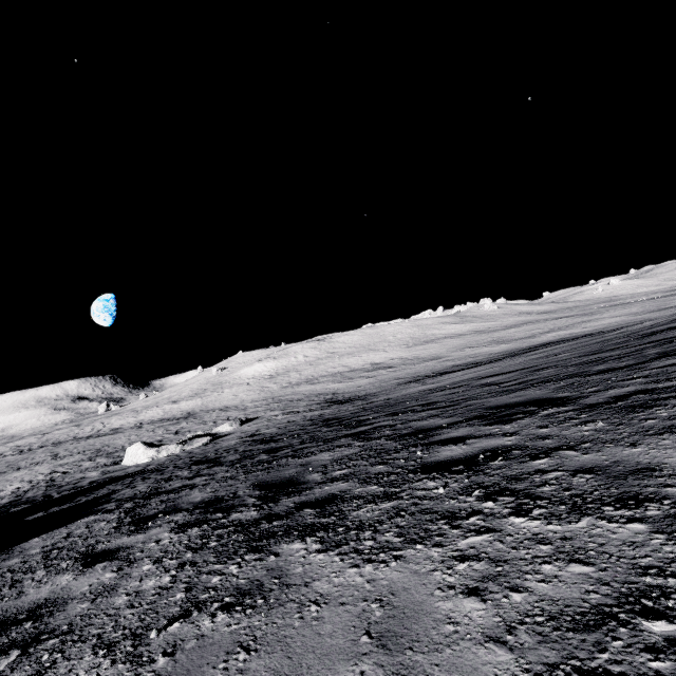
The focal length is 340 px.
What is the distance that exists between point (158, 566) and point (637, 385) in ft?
19.9

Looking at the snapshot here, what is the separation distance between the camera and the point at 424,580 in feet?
5.62

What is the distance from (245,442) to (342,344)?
62.8 meters

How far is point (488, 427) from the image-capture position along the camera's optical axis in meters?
4.58

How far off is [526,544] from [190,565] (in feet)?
7.95

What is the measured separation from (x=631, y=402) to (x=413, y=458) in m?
2.56

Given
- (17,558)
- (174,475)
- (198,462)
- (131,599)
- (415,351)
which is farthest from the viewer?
(415,351)

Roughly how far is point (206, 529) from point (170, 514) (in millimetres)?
1418

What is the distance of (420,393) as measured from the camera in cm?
1370

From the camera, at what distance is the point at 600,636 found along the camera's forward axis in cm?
117

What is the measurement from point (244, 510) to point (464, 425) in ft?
10.9

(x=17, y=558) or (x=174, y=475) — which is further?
(x=174, y=475)

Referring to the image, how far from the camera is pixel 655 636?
1119mm

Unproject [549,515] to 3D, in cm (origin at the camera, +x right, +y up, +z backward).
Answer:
(125, -105, -200)

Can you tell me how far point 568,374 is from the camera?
7.43m

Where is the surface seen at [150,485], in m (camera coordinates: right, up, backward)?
(-4.56, -3.58, -8.22)

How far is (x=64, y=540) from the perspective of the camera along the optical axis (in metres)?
4.72

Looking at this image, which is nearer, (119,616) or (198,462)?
(119,616)

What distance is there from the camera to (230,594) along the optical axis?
2.06m

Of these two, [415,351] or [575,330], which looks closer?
[575,330]

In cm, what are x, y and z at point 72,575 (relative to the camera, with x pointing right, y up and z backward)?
(-250, -223, -318)

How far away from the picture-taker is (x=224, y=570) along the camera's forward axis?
94.5 inches

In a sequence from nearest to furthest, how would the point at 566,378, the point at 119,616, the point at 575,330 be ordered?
the point at 119,616 → the point at 566,378 → the point at 575,330
